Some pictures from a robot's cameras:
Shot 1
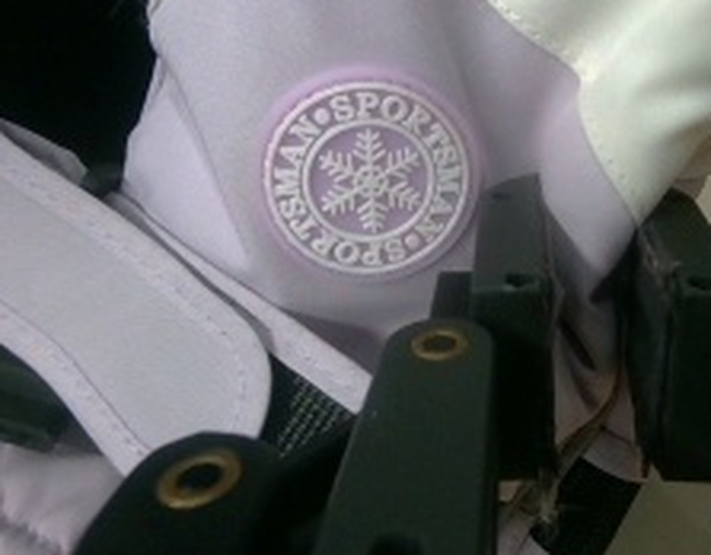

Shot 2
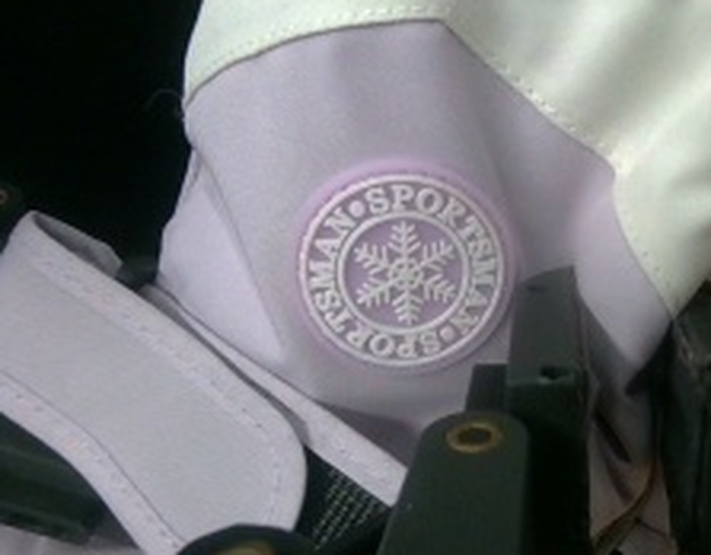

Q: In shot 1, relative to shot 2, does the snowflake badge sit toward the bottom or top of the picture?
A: Top.
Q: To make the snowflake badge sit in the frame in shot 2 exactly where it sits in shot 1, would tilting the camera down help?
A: Yes.
